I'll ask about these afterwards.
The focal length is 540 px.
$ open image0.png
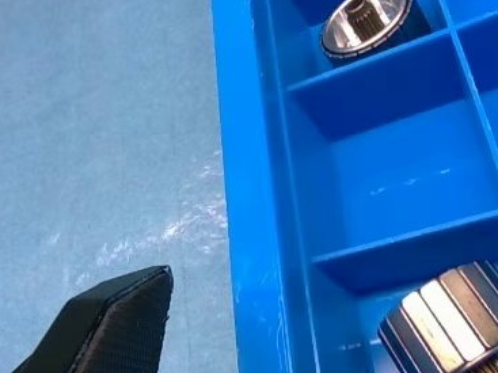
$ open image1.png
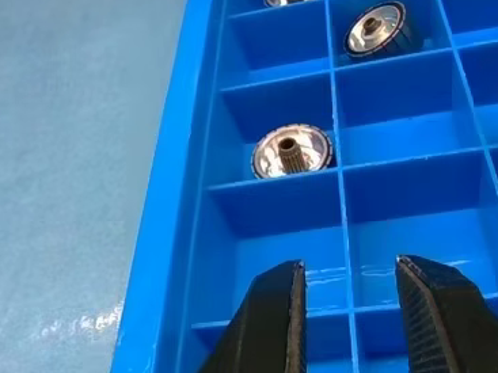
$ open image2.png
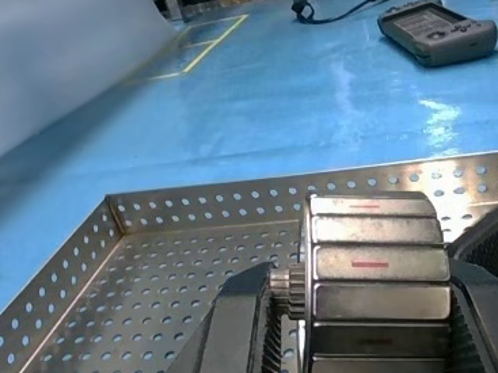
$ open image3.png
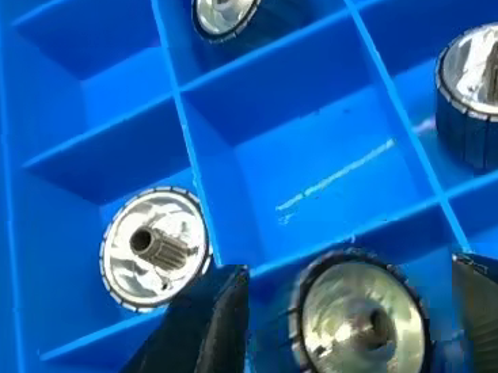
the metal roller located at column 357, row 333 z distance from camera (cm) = 10.6
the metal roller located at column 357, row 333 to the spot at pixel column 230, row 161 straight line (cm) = 7.1
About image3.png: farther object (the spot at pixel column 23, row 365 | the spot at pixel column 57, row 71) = spot at pixel column 57, row 71
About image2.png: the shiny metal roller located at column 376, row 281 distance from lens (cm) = 8.4
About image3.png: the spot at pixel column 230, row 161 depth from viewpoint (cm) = 16.1
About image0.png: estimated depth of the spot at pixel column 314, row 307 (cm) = 12.7
